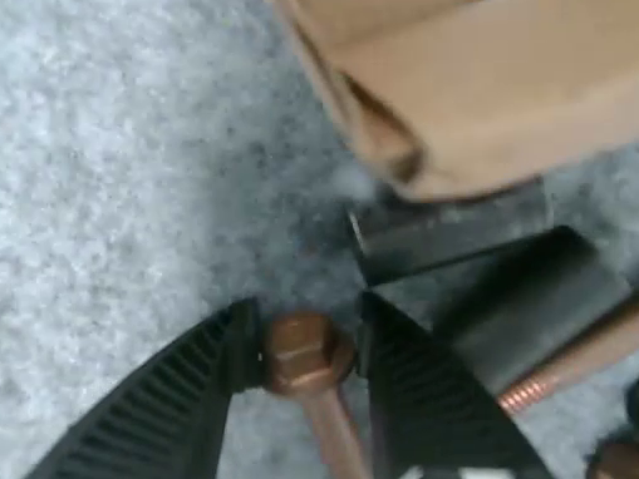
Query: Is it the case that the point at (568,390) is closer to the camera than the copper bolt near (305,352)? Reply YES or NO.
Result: NO
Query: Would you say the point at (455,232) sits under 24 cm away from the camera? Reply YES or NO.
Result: YES
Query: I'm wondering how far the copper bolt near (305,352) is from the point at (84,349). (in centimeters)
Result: 4.9 cm
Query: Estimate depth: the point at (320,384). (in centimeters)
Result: 11.1 cm
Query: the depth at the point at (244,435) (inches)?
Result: 5.3 in
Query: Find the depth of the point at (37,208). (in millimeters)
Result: 109 mm
